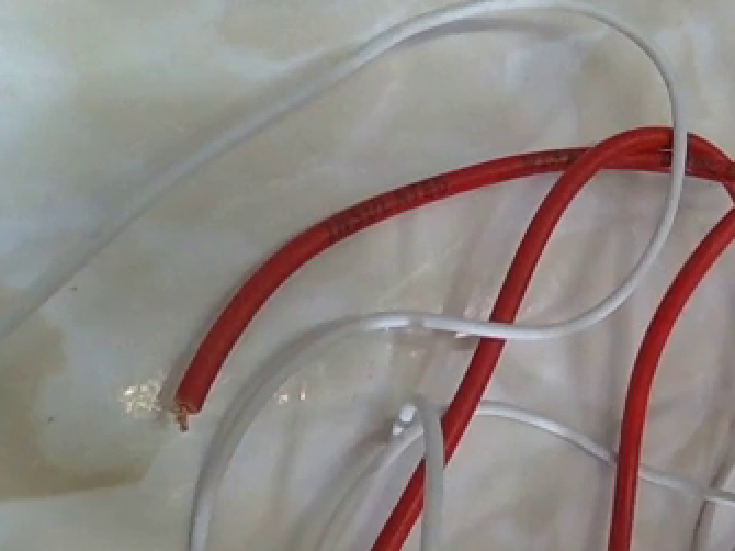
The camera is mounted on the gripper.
Of the spot at (589,225) and the spot at (71,86), the more remote from the camera is the spot at (589,225).
The distance between the lens and the spot at (459,176) is 12 cm.
The camera sees the spot at (23,156) at a depth of 10 cm.
The real-world distance between the spot at (71,86) and the spot at (589,225) is approximately 7 cm.
Relative to the camera, the spot at (540,488) sits at a depth of 12 cm.
The segment joining the spot at (602,249) and the spot at (352,203) has a length of 4 cm.
Judging by eye, the spot at (352,203) is 12 cm from the camera.
